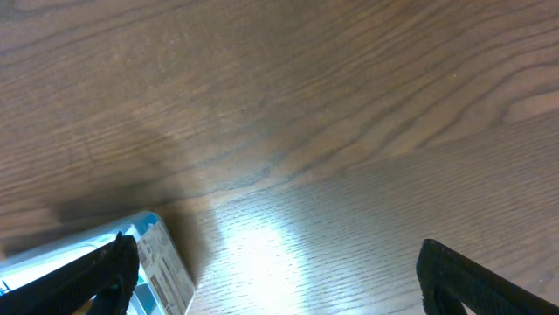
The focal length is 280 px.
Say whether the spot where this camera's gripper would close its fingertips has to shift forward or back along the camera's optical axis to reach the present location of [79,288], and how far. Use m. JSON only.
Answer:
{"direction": "back", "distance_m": 0.026}

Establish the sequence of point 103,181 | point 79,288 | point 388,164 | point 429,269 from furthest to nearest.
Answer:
point 103,181 → point 388,164 → point 429,269 → point 79,288

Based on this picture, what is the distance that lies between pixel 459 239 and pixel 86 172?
384 millimetres

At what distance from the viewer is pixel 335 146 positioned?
269mm

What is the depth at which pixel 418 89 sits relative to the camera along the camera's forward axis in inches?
10.02

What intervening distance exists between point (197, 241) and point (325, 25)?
246 mm

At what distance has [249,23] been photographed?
25.4cm

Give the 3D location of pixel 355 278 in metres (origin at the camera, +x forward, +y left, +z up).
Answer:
(0.294, -0.081, -0.127)

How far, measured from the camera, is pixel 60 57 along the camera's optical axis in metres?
0.271

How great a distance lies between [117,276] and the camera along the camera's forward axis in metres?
0.084

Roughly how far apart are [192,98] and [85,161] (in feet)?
0.438

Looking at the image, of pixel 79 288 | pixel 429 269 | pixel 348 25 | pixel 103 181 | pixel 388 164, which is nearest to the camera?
pixel 79 288

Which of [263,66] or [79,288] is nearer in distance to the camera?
[79,288]

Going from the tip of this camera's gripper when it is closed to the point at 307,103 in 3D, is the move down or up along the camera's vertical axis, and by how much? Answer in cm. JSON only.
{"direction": "up", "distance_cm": 8.4}

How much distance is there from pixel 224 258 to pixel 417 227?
0.199m

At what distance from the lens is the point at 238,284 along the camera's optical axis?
305 millimetres

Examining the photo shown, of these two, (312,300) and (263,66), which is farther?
(312,300)

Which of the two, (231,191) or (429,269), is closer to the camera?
(429,269)

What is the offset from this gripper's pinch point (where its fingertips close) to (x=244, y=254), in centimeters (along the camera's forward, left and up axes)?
(20.3, 3.3, -6.8)

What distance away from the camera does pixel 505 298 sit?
0.061 meters

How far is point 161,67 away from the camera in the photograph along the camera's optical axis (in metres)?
0.267

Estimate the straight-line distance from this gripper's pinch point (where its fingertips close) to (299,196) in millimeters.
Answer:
188

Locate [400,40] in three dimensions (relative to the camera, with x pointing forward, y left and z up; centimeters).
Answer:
(24.8, -10.9, 10.1)

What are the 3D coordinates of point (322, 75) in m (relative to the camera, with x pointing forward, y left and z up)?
(0.258, -0.042, 0.073)

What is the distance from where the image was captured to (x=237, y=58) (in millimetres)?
260

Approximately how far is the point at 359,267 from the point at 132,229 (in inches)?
8.64

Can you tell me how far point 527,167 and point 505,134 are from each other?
0.127 feet
